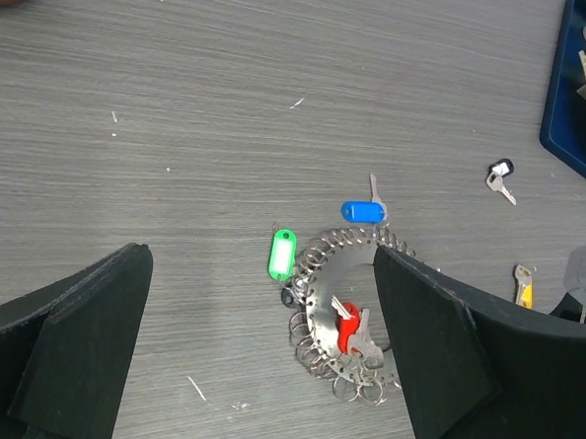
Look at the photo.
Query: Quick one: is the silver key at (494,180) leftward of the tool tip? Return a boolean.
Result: False
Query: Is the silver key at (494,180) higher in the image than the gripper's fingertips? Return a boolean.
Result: True
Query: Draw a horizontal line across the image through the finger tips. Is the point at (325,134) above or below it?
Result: Above
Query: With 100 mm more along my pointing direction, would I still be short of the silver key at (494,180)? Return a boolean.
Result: True
